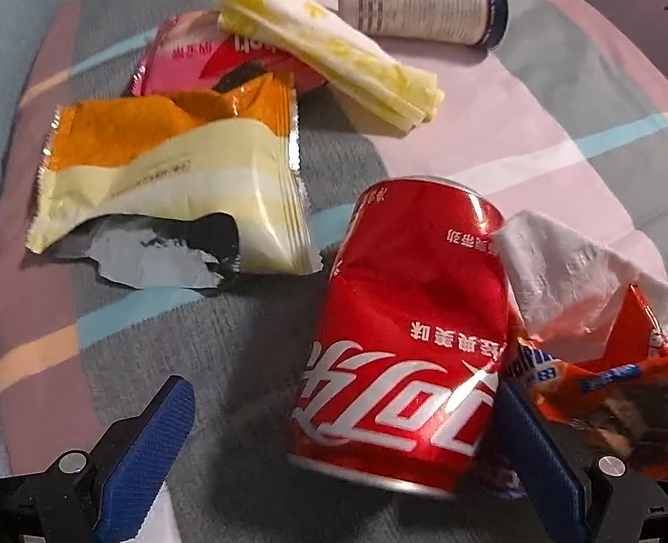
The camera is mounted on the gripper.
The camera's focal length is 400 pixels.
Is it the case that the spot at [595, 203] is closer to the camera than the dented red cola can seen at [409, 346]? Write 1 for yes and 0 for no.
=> 0
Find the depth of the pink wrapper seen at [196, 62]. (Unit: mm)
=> About 176 millimetres.
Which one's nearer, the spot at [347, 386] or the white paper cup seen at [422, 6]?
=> The spot at [347, 386].
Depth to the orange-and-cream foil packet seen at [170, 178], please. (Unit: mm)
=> About 146 millimetres.
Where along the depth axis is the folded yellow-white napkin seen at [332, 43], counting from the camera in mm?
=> About 175 millimetres.
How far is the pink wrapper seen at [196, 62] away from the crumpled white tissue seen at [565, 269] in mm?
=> About 190 millimetres.
